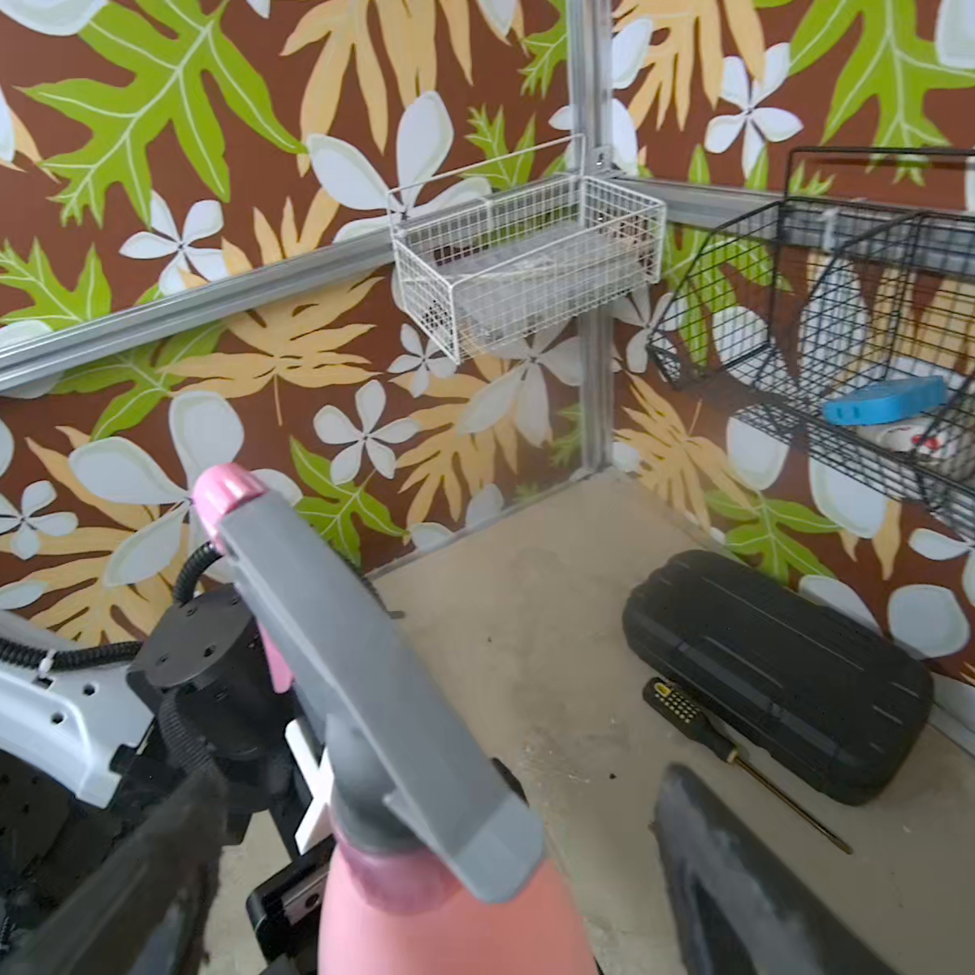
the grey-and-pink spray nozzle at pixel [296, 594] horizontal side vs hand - Left.
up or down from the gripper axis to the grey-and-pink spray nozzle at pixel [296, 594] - Up.
